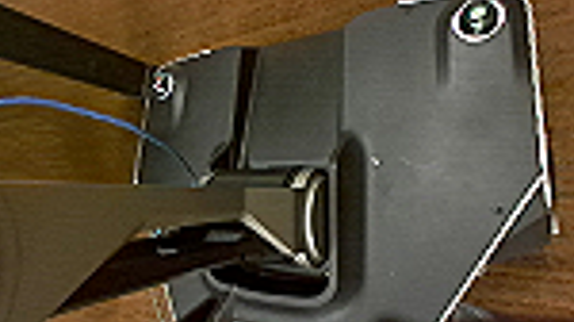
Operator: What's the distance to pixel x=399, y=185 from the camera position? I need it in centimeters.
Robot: 44.2
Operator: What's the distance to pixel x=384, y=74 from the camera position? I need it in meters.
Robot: 0.470
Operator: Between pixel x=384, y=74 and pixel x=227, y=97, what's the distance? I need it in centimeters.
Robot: 26.8
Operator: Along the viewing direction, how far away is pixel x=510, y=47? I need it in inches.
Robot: 15.9
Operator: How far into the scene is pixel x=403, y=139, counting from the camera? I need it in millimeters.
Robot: 446
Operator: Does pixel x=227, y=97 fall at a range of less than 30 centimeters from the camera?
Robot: No.
